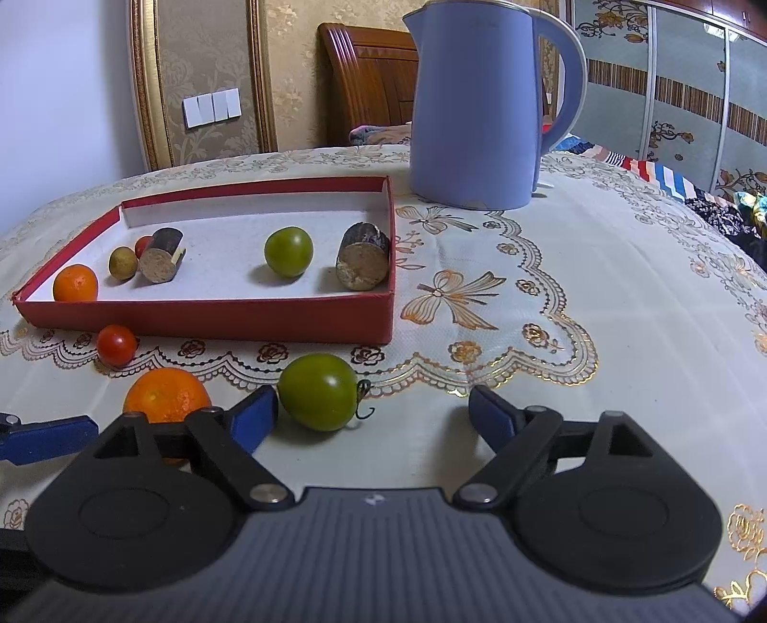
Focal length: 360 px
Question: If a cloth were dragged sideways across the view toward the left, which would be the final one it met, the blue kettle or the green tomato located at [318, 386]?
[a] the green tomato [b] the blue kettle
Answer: a

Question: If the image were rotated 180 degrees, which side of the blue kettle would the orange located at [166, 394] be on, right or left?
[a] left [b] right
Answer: b

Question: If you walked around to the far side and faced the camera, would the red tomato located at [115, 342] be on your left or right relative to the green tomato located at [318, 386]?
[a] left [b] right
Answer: b

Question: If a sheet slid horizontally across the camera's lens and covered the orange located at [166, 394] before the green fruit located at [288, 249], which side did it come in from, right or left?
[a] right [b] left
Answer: b

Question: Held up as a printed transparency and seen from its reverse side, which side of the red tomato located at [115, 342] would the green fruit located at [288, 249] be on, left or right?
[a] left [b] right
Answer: a

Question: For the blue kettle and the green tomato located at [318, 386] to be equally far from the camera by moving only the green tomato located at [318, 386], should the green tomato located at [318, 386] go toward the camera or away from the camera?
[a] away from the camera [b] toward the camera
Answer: a

